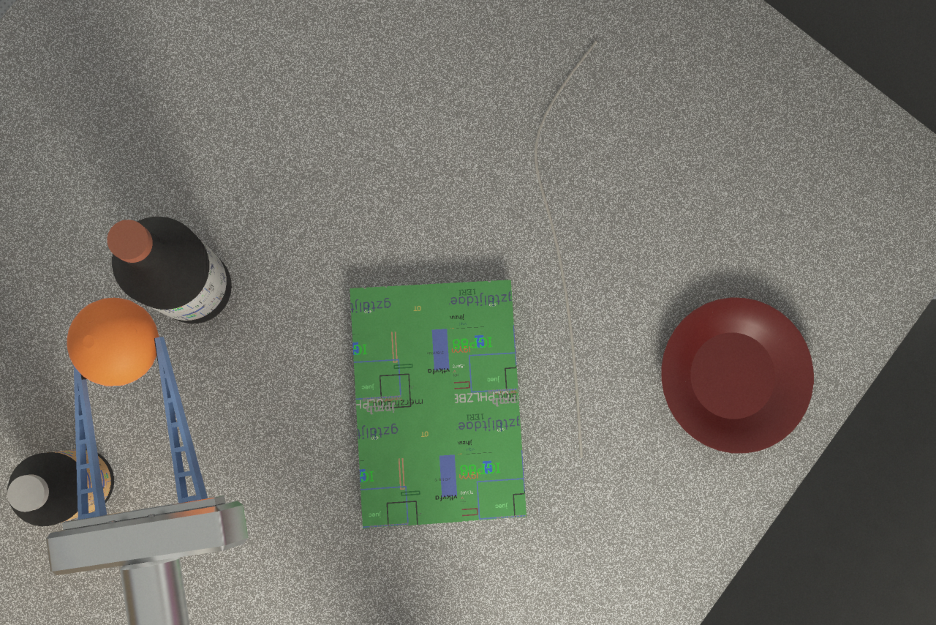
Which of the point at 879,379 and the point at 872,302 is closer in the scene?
the point at 872,302

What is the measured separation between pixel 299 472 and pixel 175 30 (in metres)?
0.469

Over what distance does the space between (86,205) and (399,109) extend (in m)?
0.331

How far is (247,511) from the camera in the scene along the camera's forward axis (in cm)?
113.0

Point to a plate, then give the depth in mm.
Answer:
(737, 375), 1176 mm

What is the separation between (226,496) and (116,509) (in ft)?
0.351

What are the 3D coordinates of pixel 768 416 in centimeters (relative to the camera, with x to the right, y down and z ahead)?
(30.9, 10.7, 116.9)

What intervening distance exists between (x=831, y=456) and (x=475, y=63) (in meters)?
0.780

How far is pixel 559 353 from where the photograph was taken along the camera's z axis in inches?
46.00

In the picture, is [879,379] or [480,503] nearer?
[480,503]

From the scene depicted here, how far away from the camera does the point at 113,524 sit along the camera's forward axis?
0.842m

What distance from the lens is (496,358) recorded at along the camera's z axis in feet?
3.756

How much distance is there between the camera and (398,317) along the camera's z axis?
1.141 m

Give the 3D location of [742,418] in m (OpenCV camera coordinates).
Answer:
(0.283, 0.109, 1.172)

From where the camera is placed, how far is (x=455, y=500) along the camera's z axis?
112.9 cm

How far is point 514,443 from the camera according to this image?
44.82 inches

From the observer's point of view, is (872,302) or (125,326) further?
(872,302)

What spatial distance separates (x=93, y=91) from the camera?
1.157 metres
